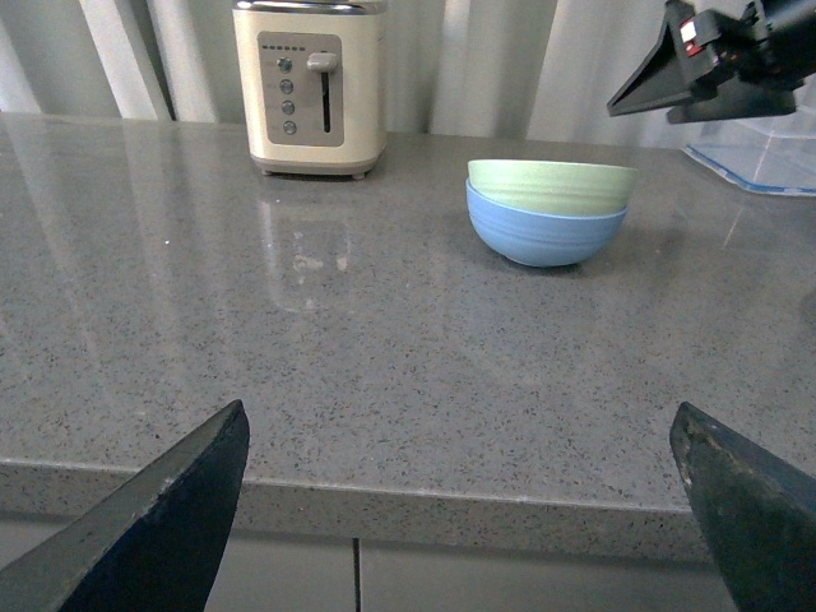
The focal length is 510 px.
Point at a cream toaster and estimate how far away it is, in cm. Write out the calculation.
Position in the image: (310, 56)
Opposite edges: (242, 89), (384, 89)
Apparent size = 384 - 242 = 142 px
Actual size ≈ 15.0 cm
Depth = focal length × actual size / apparent size = 510 × 15.0 / 142 = 53.9 cm
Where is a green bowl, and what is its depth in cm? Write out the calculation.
Position in the image: (556, 188)
Opposite edges: (471, 182), (630, 193)
Apparent size = √((630 - 471)² + (193 - 182)²) = 159 px
Actual size ≈ 12.2 cm
Depth = focal length × actual size / apparent size = 510 × 12.2 / 159 = 39.1 cm
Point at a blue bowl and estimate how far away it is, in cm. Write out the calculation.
Position in the image: (533, 239)
Opposite edges: (471, 218), (608, 241)
Apparent size = √((608 - 471)² + (241 - 218)²) = 139 px
Actual size ≈ 10.7 cm
Depth = focal length × actual size / apparent size = 510 × 10.7 / 139 = 39.3 cm
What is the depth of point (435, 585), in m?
0.260
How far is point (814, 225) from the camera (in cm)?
54.6
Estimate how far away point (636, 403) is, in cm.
29.1
